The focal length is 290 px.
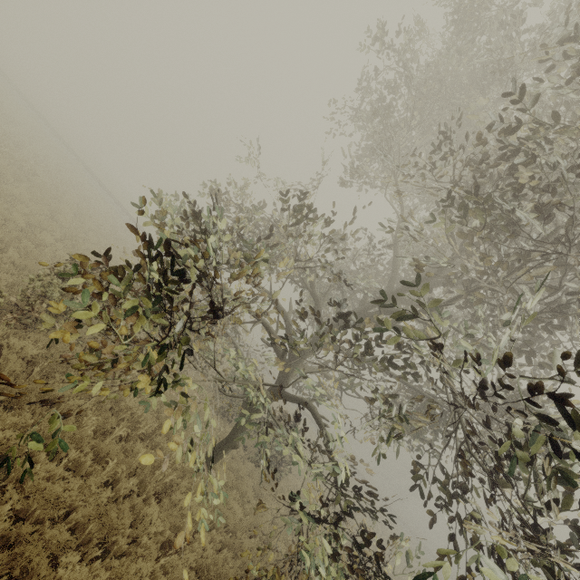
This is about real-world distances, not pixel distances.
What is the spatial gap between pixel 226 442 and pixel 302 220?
7174mm

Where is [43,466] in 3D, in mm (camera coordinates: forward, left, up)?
(5168, 4401, -3141)

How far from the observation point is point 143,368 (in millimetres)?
3770

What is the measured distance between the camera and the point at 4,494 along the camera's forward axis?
15.5ft

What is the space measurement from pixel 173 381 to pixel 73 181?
84.9ft

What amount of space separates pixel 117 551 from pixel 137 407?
341cm

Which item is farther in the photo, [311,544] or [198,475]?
[198,475]

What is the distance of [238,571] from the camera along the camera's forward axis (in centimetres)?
742

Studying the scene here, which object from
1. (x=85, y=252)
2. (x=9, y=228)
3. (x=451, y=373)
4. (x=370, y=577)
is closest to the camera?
(x=451, y=373)

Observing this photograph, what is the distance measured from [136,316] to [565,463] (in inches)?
187

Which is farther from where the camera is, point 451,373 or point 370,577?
point 370,577

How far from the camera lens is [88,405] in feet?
22.8

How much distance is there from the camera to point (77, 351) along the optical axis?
26.2 ft

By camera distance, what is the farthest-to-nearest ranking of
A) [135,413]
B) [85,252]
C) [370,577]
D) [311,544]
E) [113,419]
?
[85,252] → [135,413] → [113,419] → [370,577] → [311,544]

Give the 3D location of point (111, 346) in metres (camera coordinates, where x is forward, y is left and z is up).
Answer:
(3.81, 2.34, -0.74)

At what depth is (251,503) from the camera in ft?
35.4

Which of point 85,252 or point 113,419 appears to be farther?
point 85,252

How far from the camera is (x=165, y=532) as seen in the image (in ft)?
21.5

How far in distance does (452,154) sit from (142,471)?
981 centimetres

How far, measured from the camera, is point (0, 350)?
664 cm

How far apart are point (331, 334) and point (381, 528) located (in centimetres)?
3034

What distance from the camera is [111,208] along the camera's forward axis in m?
28.4
